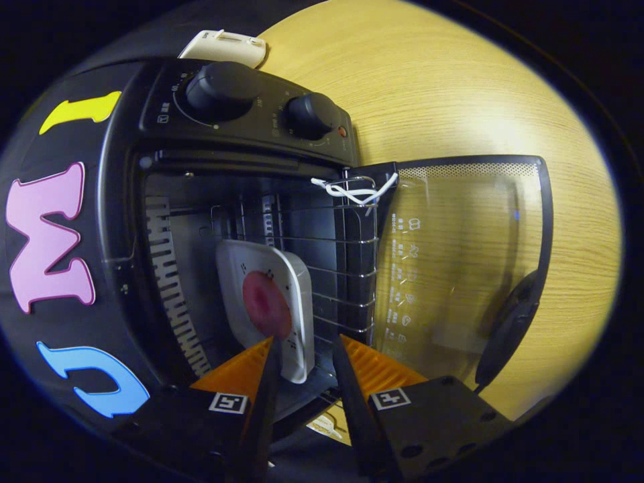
Query: Find the depth of the toaster oven at x=246, y=127. (in centimetres)
If it isn't there, say not visible.
Result: 9.2 cm
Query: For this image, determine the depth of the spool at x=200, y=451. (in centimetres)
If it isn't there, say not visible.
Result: not visible
